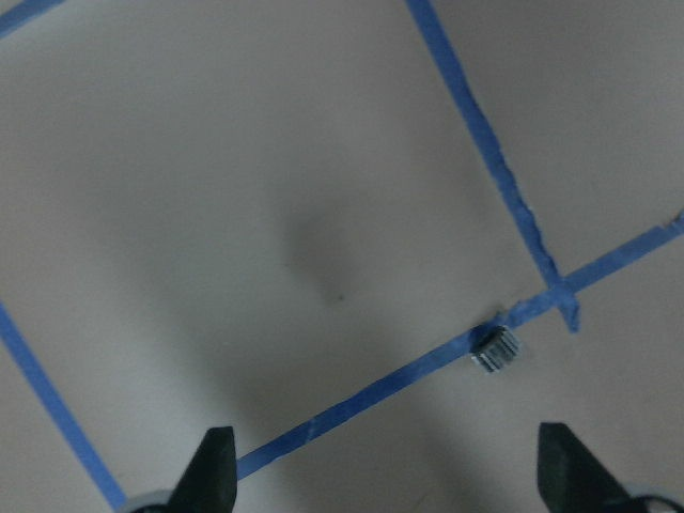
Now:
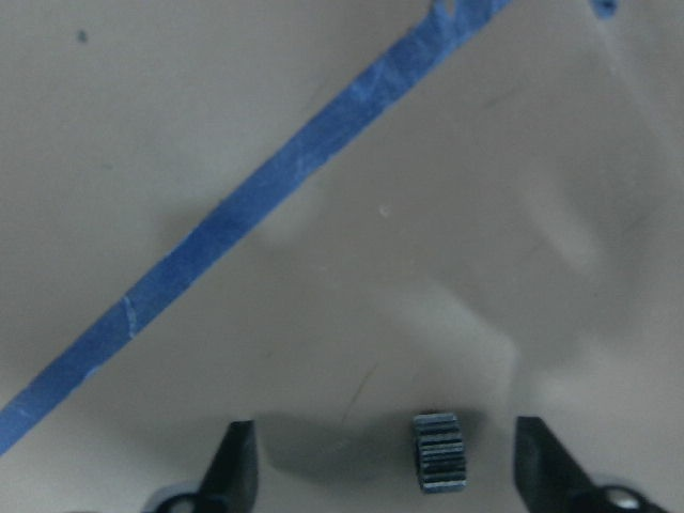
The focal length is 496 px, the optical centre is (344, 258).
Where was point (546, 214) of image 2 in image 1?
[508, 433]
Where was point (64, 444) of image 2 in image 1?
out of view
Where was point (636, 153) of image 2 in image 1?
[557, 408]
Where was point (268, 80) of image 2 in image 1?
[373, 344]
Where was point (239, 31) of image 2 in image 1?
[364, 321]
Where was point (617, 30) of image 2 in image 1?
[546, 347]
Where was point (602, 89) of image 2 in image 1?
[539, 373]
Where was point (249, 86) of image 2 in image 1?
[363, 345]
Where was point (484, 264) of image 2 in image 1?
[471, 456]
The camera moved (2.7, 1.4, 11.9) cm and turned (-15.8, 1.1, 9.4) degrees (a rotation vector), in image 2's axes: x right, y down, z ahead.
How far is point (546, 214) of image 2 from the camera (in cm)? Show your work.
Same point in image 1: (508, 433)
Lens distortion: small
With the camera's turn undone = (508, 433) rotated by (15.8, -1.1, -9.4) degrees = (504, 263)
Disparity in y = 263 - 214 = 49 px
Pixels from centre = 263 - 258 = 5 px
Depth = (focal length · move down - pixels from centre · move ahead) / disparity = (496 · 1.4 - 5 · 11.9) / 49 = (694.4 - 59.5) / 49 = 634.9 / 49 = 13.0 cm
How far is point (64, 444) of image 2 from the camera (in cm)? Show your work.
Same point in image 1: out of view, so can't triangulate
Estimated depth ≈ 15.0 cm
